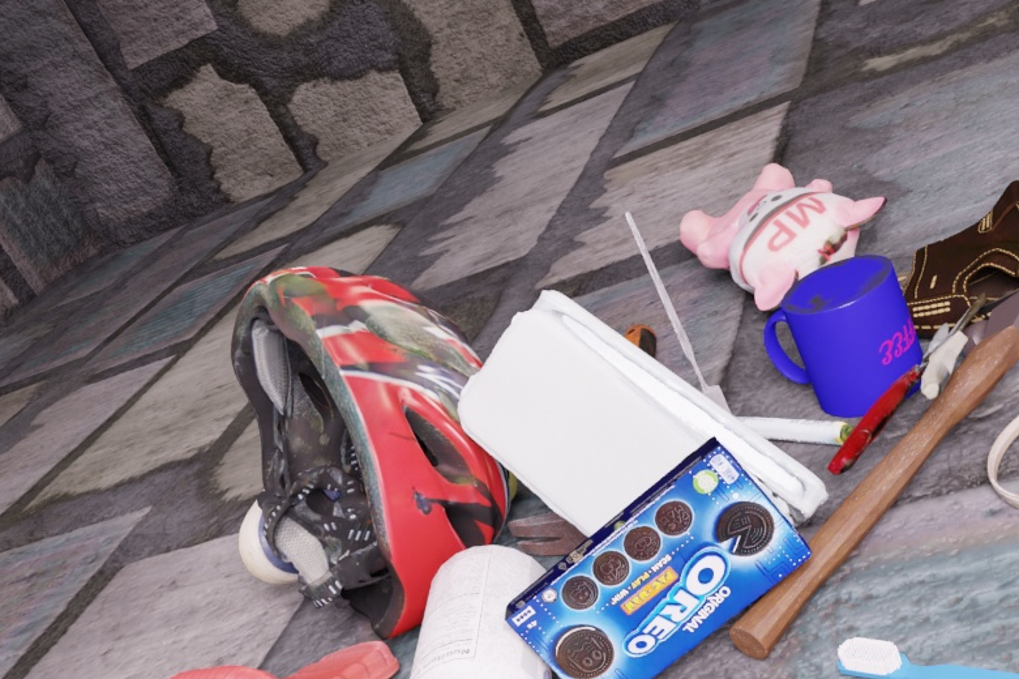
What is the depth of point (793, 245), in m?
1.02
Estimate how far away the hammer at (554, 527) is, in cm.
93.4
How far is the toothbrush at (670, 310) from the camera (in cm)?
85.0
